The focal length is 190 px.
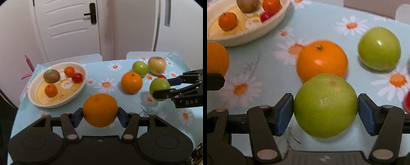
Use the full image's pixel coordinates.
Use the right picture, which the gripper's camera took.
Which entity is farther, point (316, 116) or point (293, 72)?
point (293, 72)

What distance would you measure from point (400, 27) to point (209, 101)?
0.319 meters

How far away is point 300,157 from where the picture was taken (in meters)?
0.061

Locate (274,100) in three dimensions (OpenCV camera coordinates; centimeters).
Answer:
(-4.2, 2.3, 24.3)

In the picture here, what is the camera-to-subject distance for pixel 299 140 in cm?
20.3

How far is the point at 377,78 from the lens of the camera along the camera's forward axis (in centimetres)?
24.0

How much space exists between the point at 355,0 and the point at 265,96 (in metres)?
1.259

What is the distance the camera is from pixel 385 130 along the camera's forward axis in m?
0.075

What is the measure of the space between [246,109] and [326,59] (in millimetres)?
118

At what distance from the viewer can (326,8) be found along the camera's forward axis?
364 millimetres

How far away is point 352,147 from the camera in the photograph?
18.8 cm

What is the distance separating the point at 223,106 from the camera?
0.246 metres

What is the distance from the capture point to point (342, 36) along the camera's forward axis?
304mm

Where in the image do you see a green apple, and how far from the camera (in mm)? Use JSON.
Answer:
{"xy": [326, 106], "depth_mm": 126}

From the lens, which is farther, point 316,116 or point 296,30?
point 296,30

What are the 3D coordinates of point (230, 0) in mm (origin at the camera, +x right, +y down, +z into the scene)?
(-190, -187, 414)

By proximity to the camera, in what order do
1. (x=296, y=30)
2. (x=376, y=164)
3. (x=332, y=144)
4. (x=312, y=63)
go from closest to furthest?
(x=376, y=164), (x=332, y=144), (x=312, y=63), (x=296, y=30)

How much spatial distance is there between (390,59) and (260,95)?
0.169 m
